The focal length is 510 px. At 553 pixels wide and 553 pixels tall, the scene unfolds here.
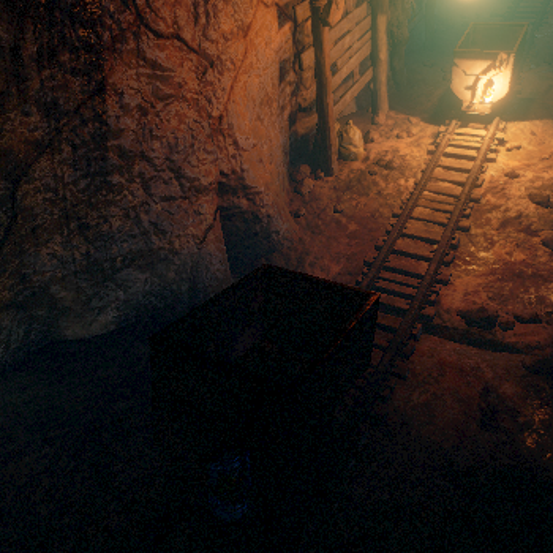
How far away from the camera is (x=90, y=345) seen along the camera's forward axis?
5.81 m

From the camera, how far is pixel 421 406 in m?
5.13

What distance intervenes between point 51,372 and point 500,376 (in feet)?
15.5

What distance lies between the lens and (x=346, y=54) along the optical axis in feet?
29.3

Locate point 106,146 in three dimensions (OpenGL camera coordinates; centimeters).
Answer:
(-178, 138, -517)

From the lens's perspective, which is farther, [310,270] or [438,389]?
[310,270]

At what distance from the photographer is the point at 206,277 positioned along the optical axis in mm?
6589

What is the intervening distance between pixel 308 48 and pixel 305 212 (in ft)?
8.56

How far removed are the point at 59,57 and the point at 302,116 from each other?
5.59m

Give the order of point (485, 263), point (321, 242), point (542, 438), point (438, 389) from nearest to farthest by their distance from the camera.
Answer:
point (542, 438) < point (438, 389) < point (485, 263) < point (321, 242)

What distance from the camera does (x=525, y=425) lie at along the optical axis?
4920 millimetres

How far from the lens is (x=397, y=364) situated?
559 cm

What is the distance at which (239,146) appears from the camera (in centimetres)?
680

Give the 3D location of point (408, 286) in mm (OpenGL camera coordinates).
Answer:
(1778, -121, -6910)

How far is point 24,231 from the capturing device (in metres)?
4.80

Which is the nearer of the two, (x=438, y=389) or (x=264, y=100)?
(x=438, y=389)

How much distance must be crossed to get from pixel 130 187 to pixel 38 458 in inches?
116

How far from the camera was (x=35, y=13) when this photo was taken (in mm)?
3997

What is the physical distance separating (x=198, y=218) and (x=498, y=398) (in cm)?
400

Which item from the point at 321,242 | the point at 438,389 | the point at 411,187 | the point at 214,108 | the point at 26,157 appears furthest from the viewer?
the point at 411,187

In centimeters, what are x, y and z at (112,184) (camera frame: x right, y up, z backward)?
(-181, 103, -548)

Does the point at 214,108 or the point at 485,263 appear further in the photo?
the point at 485,263

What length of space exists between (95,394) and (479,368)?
405cm
